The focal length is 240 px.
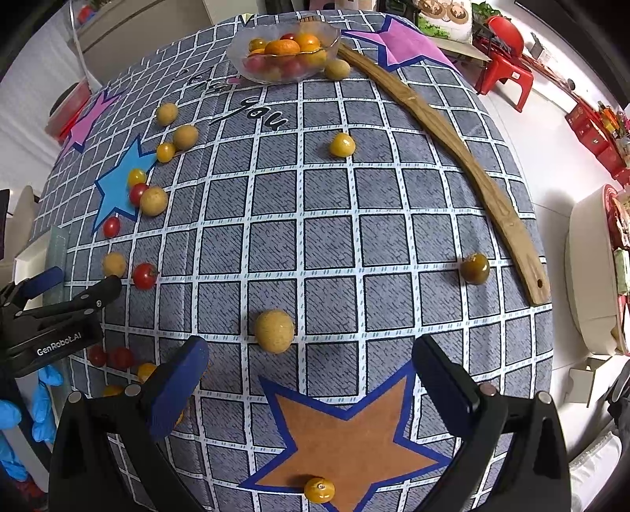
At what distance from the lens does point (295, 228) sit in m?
0.170

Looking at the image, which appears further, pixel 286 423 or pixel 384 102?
pixel 384 102

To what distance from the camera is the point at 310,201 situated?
17.3 cm

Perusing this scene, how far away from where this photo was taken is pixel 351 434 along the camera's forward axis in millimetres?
136

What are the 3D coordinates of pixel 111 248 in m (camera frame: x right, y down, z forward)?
(-0.200, -0.020, 0.184)

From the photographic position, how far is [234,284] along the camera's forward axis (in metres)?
0.165

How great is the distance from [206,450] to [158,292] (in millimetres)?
134

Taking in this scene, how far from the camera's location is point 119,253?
18.1 centimetres

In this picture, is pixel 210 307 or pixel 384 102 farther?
pixel 384 102

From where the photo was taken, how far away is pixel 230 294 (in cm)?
16.4

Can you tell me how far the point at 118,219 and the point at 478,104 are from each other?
1.341 ft

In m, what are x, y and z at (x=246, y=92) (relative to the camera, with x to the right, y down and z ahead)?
(-0.069, -0.196, 0.211)

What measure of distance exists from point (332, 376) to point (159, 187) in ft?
0.670

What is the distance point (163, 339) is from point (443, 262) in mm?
220

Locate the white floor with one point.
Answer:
(543, 130)

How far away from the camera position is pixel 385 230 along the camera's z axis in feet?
0.538

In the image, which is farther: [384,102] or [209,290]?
[384,102]

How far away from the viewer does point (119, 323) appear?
0.548 feet
